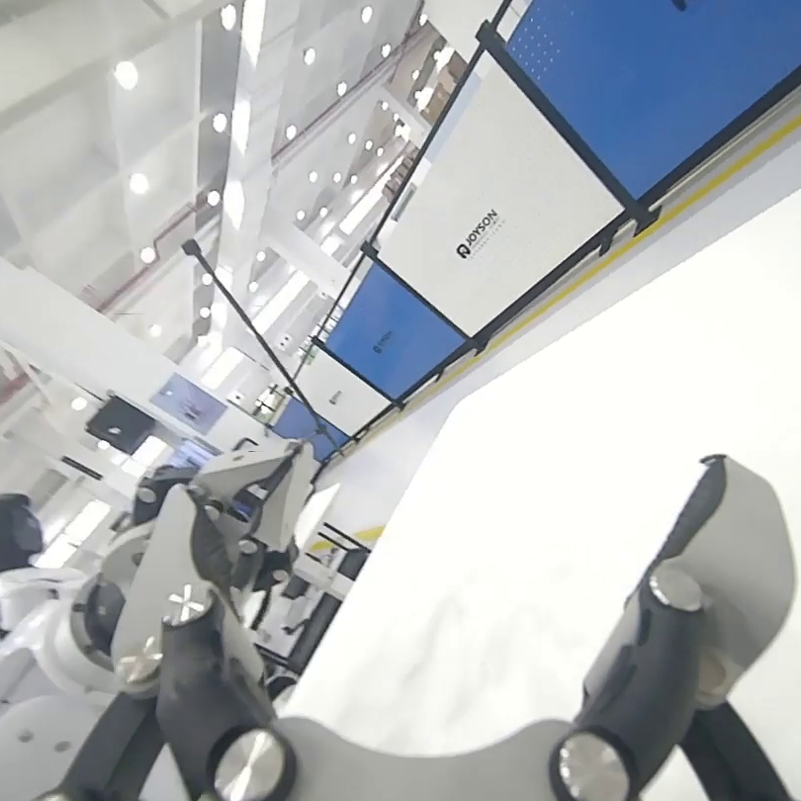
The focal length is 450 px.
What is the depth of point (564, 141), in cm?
205.2
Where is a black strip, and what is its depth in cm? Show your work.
Location: (489, 38)
Opposite edges: (479, 28), (636, 217)
Size in pixels = √((636 − 479)² + (217 − 28)²) = 246 px
Real size ≈ 105.1 cm
Distance from the camera = focal length × real size ÷ size in pixels = 450 × 105.1 ÷ 246 = 192.3 cm
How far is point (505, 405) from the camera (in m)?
0.55
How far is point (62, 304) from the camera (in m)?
4.62
